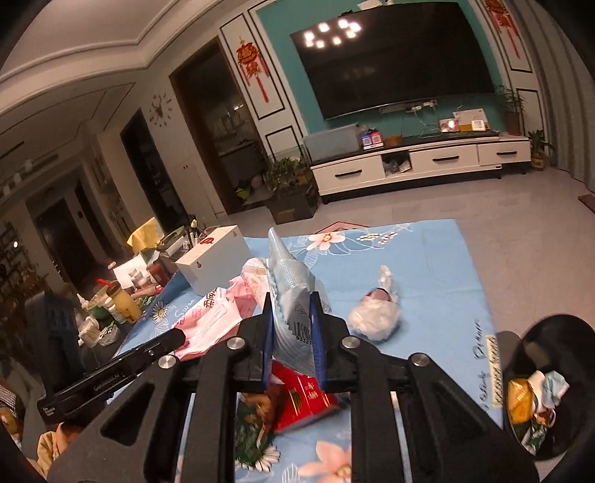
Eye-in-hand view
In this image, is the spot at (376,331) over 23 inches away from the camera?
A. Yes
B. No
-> B. No
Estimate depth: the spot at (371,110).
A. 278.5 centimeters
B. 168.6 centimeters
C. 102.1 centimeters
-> B. 168.6 centimeters
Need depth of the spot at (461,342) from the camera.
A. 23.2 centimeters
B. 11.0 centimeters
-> A. 23.2 centimeters
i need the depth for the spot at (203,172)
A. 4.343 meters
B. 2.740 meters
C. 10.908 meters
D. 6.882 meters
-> B. 2.740 meters
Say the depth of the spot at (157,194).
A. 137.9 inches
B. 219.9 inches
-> A. 137.9 inches
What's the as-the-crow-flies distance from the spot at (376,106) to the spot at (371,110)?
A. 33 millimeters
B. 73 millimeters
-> B. 73 millimeters
